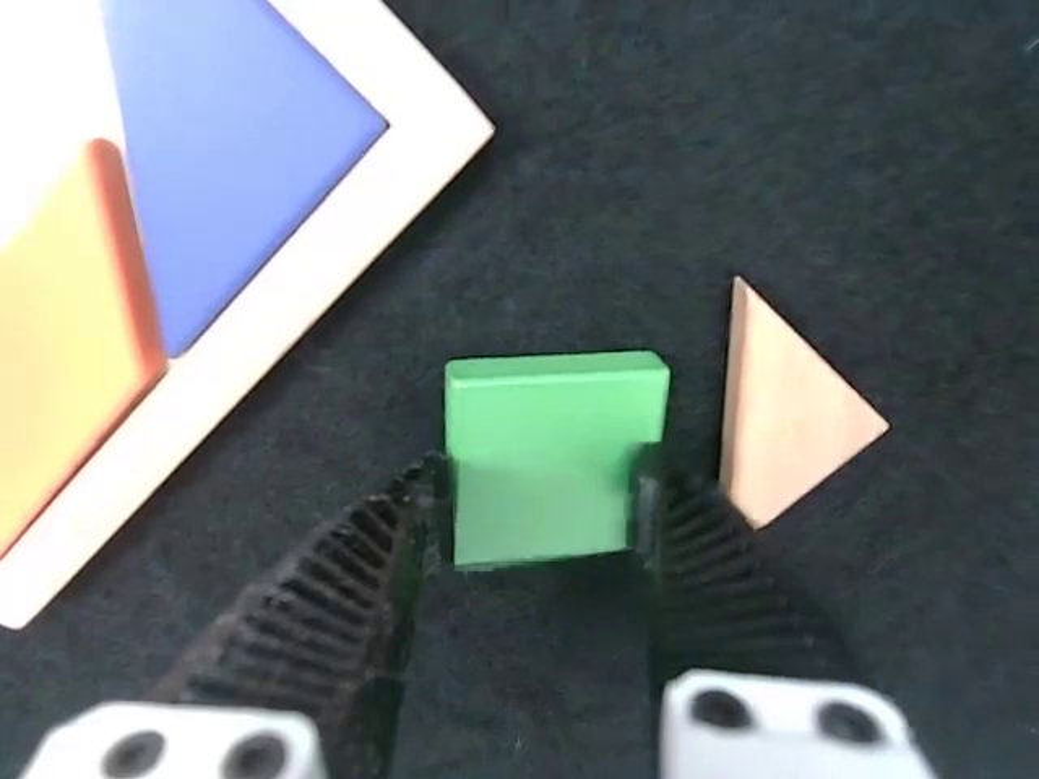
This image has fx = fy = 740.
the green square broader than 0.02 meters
yep
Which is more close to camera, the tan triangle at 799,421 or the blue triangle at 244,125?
the blue triangle
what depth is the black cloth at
approx. 0.115 meters
